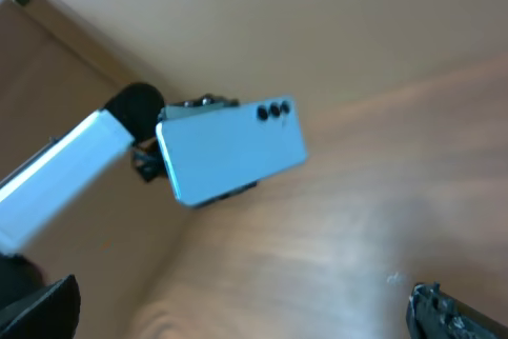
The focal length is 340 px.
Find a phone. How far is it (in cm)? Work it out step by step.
Pixel: (230, 145)
Opposite edges: (223, 108), (241, 188)
Size in the image = √((241 - 223)² + (188 - 108)²) = 82 px
True size ≈ 7.3 cm
Distance = focal length · true size / size in the image = 340 · 7.3 / 82 = 30.3 cm
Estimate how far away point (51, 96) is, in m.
0.889
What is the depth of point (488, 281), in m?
0.357
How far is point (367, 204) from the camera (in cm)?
54.7
